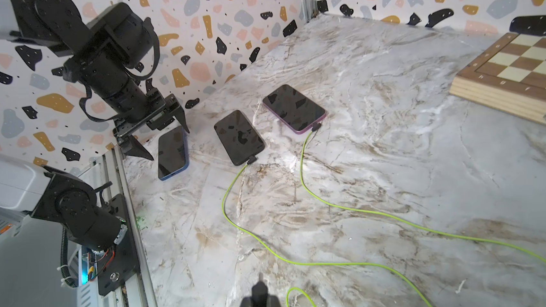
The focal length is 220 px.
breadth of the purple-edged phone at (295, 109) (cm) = 7
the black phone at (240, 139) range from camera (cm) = 45
